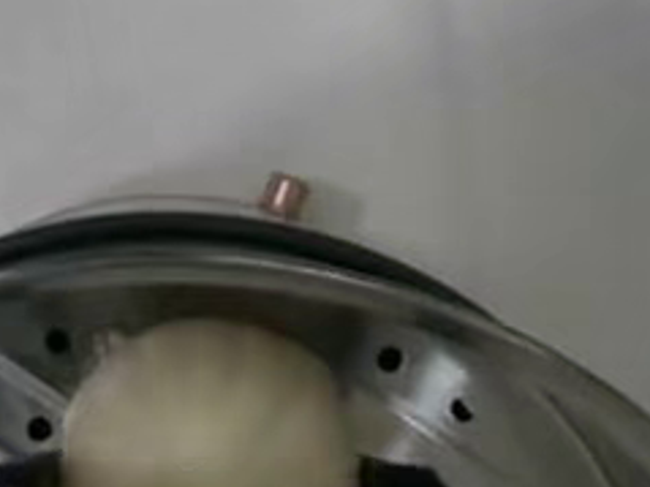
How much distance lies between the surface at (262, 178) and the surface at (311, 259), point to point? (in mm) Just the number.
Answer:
219
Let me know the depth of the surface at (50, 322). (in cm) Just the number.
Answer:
22.6
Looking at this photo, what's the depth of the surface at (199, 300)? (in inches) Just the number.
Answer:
9.9
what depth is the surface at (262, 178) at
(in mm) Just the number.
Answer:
385
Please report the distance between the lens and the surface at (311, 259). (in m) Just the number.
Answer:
0.169
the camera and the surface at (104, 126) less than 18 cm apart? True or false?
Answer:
False.
